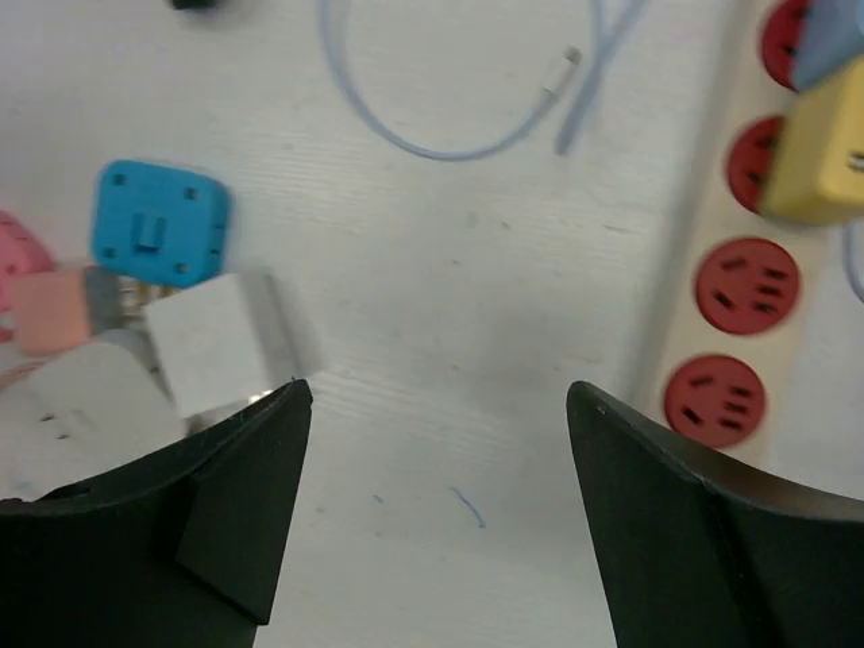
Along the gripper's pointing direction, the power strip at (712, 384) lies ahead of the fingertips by 1.2 in.
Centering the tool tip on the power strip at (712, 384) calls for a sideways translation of 4.0 in right.
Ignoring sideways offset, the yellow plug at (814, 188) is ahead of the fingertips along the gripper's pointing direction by 1.9 in.
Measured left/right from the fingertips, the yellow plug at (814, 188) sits 4.3 in right.
